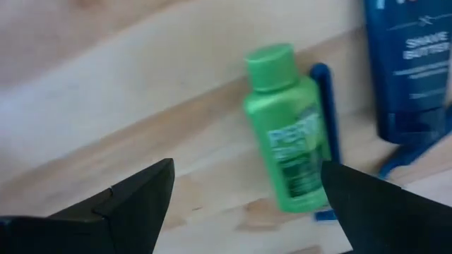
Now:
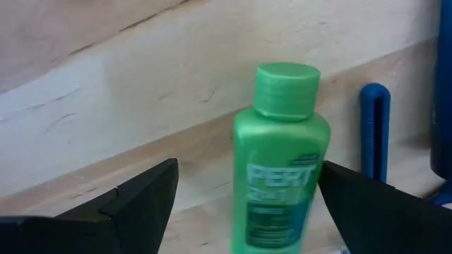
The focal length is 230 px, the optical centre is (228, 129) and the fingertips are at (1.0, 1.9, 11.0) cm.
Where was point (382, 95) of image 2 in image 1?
[327, 72]
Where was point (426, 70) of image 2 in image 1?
[360, 52]
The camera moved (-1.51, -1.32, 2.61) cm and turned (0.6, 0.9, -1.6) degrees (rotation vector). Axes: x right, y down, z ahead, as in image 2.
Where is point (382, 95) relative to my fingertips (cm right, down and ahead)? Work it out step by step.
Same point in image 1: (327, 72)
Lens distortion: small
Without the rotation = (327, 72) rotated by (-0.6, -0.9, 1.6) degrees = (324, 78)
Disparity in x = 324 − 382 = -58 px
Pixels from centre = 324 − 228 = 96 px
Depth = (focal length × move right − pixels from centre × move ahead) / disparity = (230 × (-1.51) − 96 × 2.61) / (-58) = (-347.3 − 250.56) / (-58) = -597.86 / (-58) = 10.3 cm
Right of the camera = (x − centre x) × depth / focal length = (382 − 228) × 10.3 / 230 = 6.9 cm
Down from the camera = (y − centre y) × depth / focal length = (95 − 129) × 10.3 / 230 = -1.5 cm
Offset = (right, down, depth) − fingertips = (6.9, -1.5, 10.3) − (1.0, 1.9, 11.0) = (5.9, -3.4, -0.7) cm
Would the fingertips close on that exact spot? no
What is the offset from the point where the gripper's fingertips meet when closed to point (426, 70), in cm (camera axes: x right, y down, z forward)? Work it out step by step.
Same point in image 1: (360, 52)
Lens distortion: small
Without the rotation = (360, 52) rotated by (-0.6, -0.9, 1.6) degrees = (357, 59)
Disparity in x = 357 − 426 = -69 px
Pixels from centre = 357 − 228 = 129 px
Depth = (focal length × move right − pixels from centre × move ahead) / disparity = (230 × (-1.51) − 129 × 2.61) / (-69) = (-347.3 − 336.69) / (-69) = -683.99 / (-69) = 9.9 cm
Right of the camera ≈ 8.7 cm
Down from the camera ≈ -2.6 cm
Offset = (right, down, depth) − fingertips = (8.7, -2.6, 9.9) − (1.0, 1.9, 11.0) = (7.7, -4.5, -1.1) cm
Would the fingertips close on that exact spot? no
